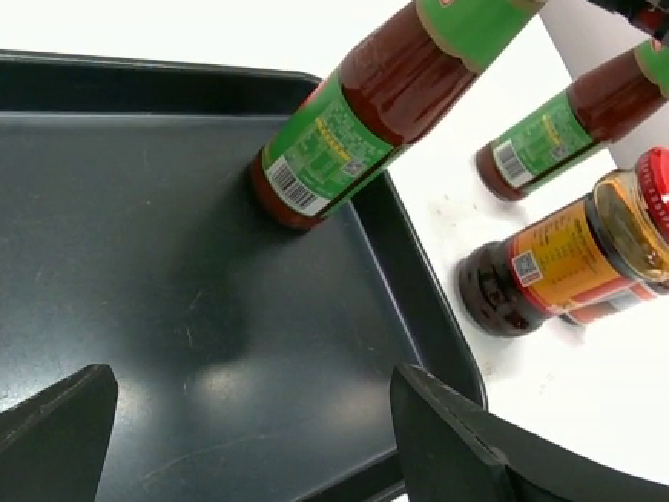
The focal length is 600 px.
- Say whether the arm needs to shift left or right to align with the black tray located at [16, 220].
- To line up with the black tray located at [16, 220], the gripper must shift left.
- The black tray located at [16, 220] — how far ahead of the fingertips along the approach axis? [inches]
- In the gripper's forward direction, the gap from the tips to the black tray located at [16, 220] measures 4.3 in.
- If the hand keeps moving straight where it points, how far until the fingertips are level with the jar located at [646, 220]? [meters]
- Along the gripper's pointing direction, the jar located at [646, 220] lies ahead of the fingertips by 0.145 m.
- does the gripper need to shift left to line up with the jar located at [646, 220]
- No.
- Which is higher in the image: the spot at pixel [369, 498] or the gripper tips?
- The gripper tips are higher in the image.
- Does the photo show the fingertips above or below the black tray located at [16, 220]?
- The fingertips appear below the black tray located at [16, 220] in the photo.
